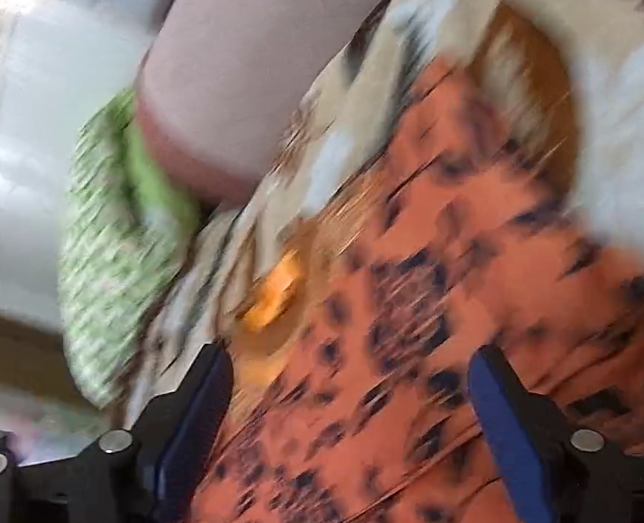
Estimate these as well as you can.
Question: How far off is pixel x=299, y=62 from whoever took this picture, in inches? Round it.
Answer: 19 in

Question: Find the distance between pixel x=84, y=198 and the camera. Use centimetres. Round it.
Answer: 66 cm

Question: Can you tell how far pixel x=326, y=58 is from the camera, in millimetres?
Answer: 468 mm

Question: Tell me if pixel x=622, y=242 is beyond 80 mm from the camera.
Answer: yes

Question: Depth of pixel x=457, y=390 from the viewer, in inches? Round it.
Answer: 7 in

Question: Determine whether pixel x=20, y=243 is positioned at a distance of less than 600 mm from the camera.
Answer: no

